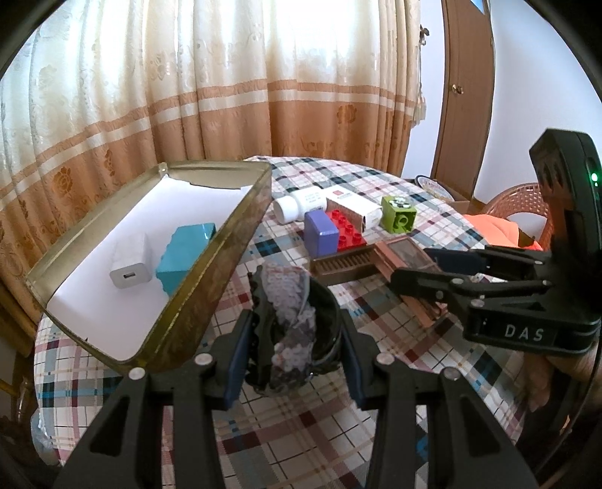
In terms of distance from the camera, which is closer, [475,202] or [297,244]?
[297,244]

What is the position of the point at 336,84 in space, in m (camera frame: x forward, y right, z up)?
(0.596, 0.139, 0.574)

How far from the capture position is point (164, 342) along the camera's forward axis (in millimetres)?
106

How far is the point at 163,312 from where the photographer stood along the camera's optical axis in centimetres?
10.7

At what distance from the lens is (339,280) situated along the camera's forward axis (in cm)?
19.2

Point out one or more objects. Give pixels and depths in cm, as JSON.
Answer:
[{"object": "sequined hair clip", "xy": [290, 305], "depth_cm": 10.6}, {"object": "gold tin", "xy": [241, 233], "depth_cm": 21.0}, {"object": "plaid tabletop", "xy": [301, 433], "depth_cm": 10.1}]

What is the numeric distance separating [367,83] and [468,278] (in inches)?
31.01

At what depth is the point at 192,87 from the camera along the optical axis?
0.42m

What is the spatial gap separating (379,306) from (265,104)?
1.833ft

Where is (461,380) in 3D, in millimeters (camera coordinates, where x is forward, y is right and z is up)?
(56, 59, -43)

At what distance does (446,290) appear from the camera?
10.8cm

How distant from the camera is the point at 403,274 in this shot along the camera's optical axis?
0.14 metres

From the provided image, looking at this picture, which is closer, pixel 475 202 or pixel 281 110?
pixel 281 110

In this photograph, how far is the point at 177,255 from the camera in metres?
0.16

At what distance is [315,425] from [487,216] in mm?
643

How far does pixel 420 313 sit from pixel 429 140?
4.395 feet

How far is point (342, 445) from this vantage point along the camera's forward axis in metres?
0.09

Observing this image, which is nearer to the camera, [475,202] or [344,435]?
[344,435]
